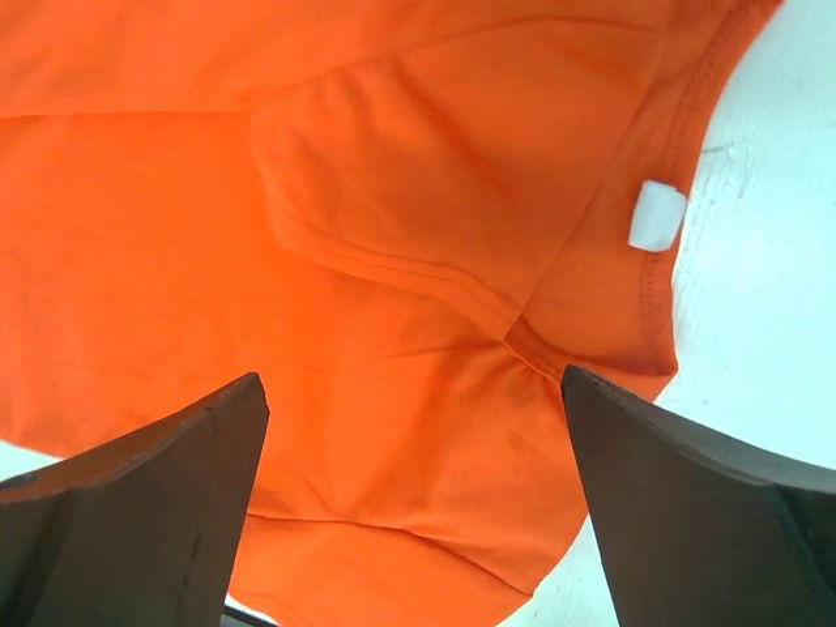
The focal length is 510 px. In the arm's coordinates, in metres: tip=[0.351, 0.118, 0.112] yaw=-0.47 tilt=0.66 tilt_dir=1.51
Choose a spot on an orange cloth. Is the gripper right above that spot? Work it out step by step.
Orange cloth: at (363, 203)
Spot straight below the gripper: (478, 302)
Error right in the image ≈ -0.055 m
Error up in the image ≈ 0.045 m
Image right, in the arm's axes = (cos(yaw), sin(yaw)) = (cos(-0.47), sin(-0.47)) = (0.892, -0.453)
Image up, in the arm's axes = (-sin(yaw), cos(yaw)) = (0.453, 0.892)
Move = error right × image right + error up × image up = -0.055 × (0.892, -0.453) + 0.045 × (0.453, 0.892) = (-0.029, 0.065) m
Target = tip + move = (0.351, 0.118) + (-0.029, 0.065) = (0.322, 0.183) m
Length of the move = √((-0.029)² + 0.065²) = 0.071 m
Lined up (within 0.02 m)? 0.071 ≥ 0.02, so no
